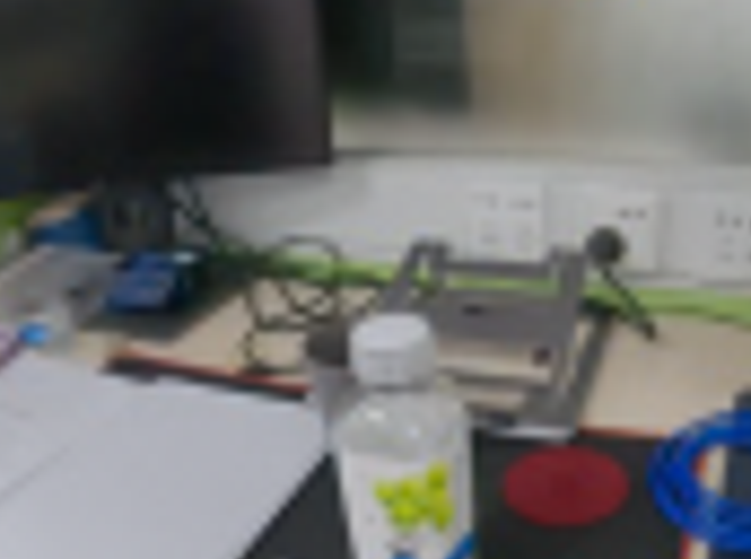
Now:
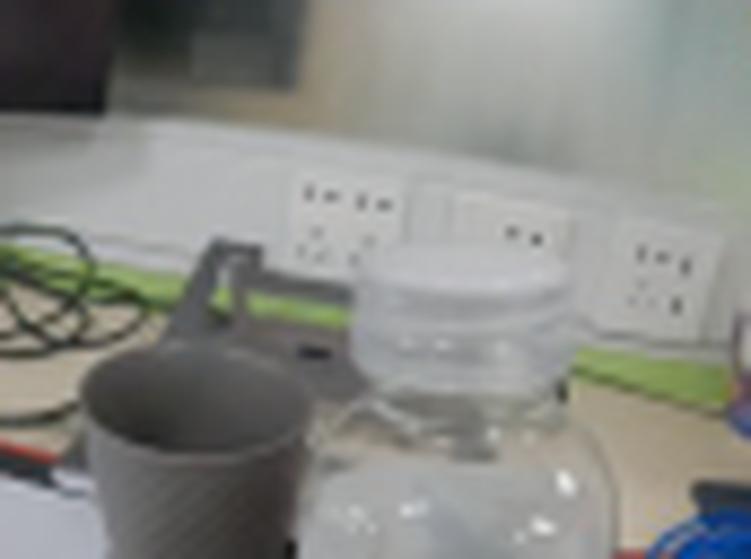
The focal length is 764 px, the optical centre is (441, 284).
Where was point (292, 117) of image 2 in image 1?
[465, 147]
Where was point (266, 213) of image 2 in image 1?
[454, 216]
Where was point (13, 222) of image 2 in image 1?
[286, 237]
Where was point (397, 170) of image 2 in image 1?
[536, 176]
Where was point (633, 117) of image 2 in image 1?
[707, 112]
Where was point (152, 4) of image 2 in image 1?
[354, 77]
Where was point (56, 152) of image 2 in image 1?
[307, 188]
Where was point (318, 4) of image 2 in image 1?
[467, 63]
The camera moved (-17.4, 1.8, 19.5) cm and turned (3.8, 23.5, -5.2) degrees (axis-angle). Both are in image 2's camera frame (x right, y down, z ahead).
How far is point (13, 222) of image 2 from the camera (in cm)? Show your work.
Match in image 1: (286, 237)
Lens distortion: too large to triangulate
Depth ≈ 55.6 cm
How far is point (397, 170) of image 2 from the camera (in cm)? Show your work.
Match in image 1: (536, 176)
Lens distortion: small
Without the rotation = (536, 176) rotated by (-3.8, -23.5, 5.2) degrees = (224, 220)
Shift in x = 224 − 397 = -173 px
Pixels from centre = 224 − 441 = -217 px
Depth = (focal length × move right − pixels from centre × move ahead) ÷ shift = (764 × (-17.4) − (-217) × 19.5) ÷ (-173) = (-13293.6 − (-4231.5)) ÷ (-173) = -9062.1 ÷ (-173) = 52.4 cm
